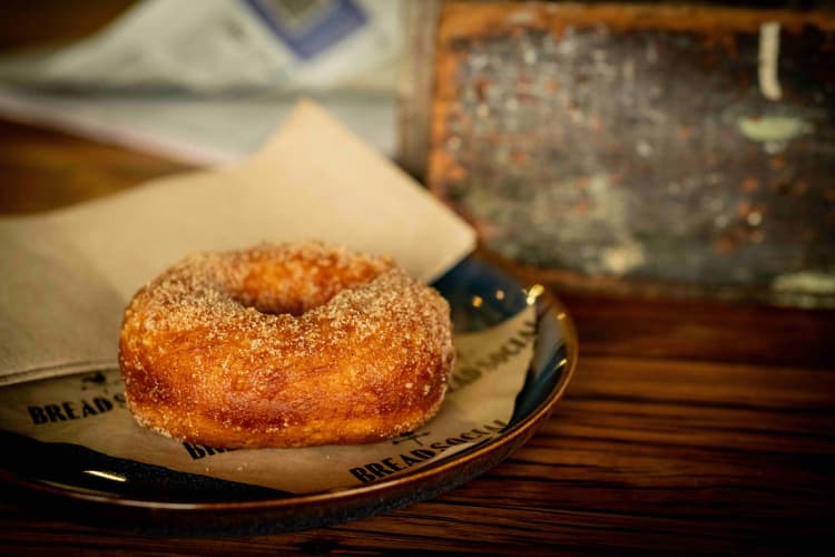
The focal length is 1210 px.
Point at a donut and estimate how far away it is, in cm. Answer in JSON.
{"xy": [286, 349], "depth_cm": 33.3}
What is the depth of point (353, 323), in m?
0.341
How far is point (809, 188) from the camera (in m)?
0.441
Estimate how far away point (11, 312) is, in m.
0.381
